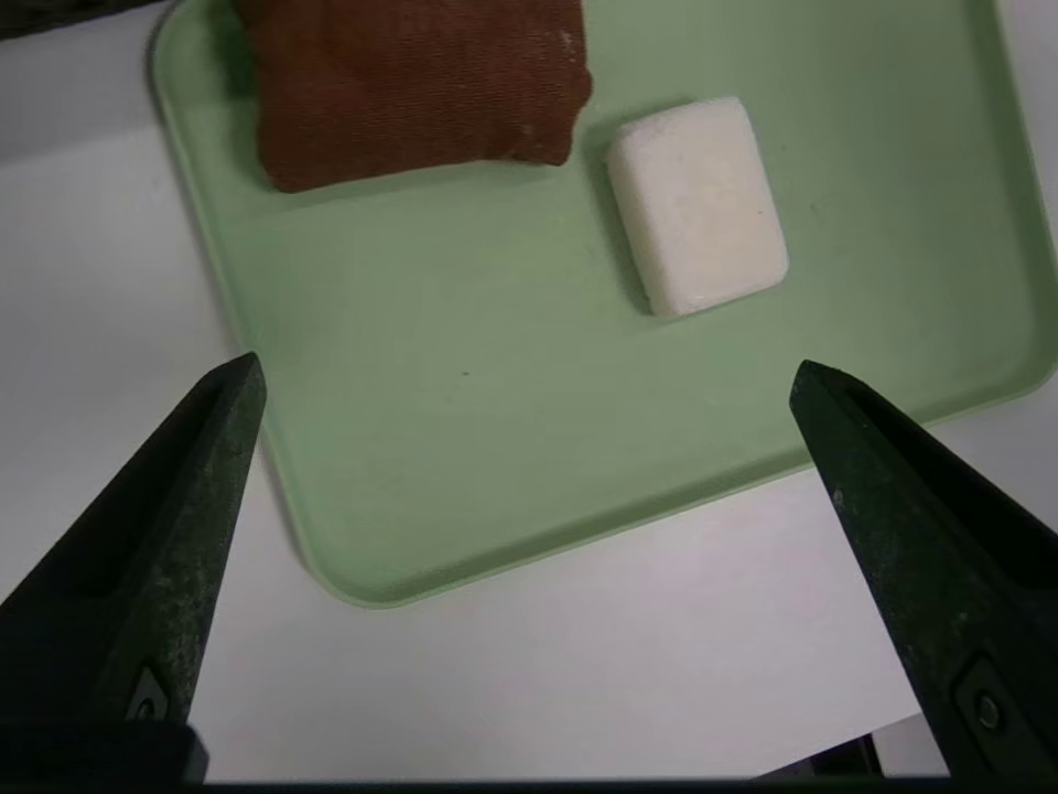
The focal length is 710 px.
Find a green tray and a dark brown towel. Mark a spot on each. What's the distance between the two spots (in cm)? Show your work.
Green tray: at (506, 417), depth ≈ 31.7 cm
Dark brown towel: at (409, 84), depth ≈ 25.8 cm
Offset in the image plane ≈ 12.8 cm
Depth offset = 31.7 - 25.8 = 5.9 cm
Total distance = sqrt(offset in the image plane^2 + depth offset^2) = sqrt(12.8^2 + 5.9^2) = 14.1 cm
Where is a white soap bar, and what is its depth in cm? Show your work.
Location: (682, 161)
Edges: (668, 110), (725, 301)
Span in the image = sqrt((725 - 668)^2 + (301 - 110)^2) = 199 px
Physical span ≈ 8.3 cm
Depth = focal length * physical span / span in the image = 710 * 8.3 / 199 = 29.6 cm
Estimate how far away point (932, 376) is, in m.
0.343
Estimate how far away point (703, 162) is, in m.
0.296
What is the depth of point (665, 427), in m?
0.327
